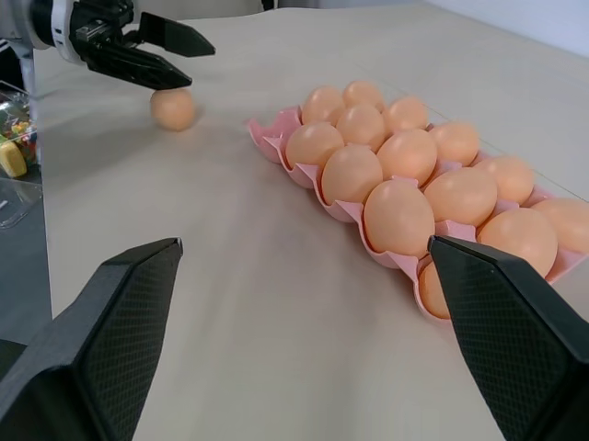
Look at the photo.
Euclidean the carton near (x=267, y=138)–the egg near (x=172, y=109) - 10.1 cm
the egg near (x=172, y=109)_width - 4.3 cm
